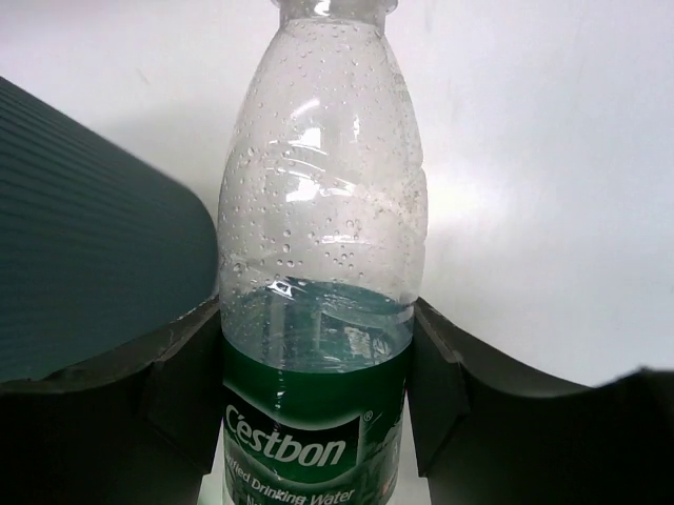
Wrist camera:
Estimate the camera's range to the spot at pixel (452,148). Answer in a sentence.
The spot at pixel (452,148) sits about 0.310 m away.
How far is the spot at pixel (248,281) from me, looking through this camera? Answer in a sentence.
The camera is 0.119 m from the spot at pixel (248,281).
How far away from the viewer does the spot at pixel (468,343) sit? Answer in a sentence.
The depth is 0.093 m.
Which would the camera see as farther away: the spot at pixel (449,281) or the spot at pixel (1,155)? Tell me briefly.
The spot at pixel (449,281).
